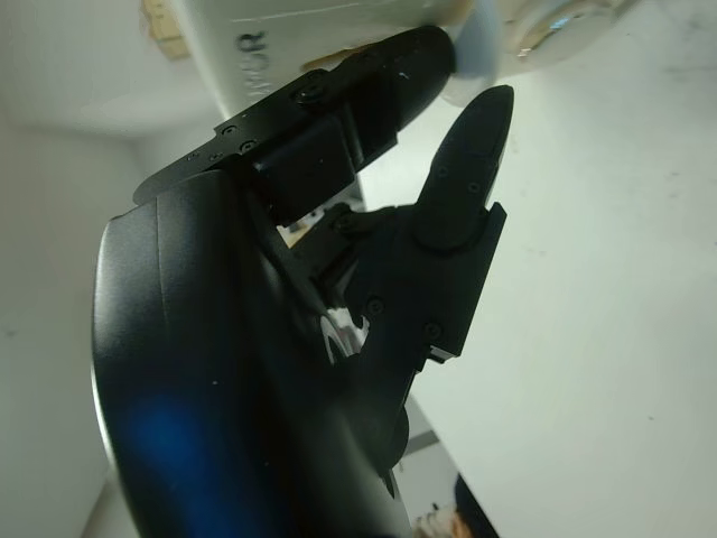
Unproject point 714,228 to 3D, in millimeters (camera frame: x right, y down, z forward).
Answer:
(151, -13, 133)

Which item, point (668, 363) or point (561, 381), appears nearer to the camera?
point (668, 363)

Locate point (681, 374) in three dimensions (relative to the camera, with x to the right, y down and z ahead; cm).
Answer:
(17.1, 5.9, 16.7)

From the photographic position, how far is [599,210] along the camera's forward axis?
0.18 m

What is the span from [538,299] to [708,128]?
0.15 metres

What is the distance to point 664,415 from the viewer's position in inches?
7.24

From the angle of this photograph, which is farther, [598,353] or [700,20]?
[598,353]

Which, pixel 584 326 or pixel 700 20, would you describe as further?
pixel 584 326

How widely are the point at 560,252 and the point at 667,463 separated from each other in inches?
5.48

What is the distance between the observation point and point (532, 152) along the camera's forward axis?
20.5 centimetres

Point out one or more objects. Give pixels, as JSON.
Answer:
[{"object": "lever knob", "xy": [477, 63]}]

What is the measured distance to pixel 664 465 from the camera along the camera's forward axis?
194 millimetres

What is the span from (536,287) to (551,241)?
0.150 ft

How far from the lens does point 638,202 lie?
0.525 feet

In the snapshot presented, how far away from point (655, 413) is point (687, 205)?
0.13 m

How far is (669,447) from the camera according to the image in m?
0.19

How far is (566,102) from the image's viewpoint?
6.87 inches

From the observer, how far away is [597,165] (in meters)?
0.17
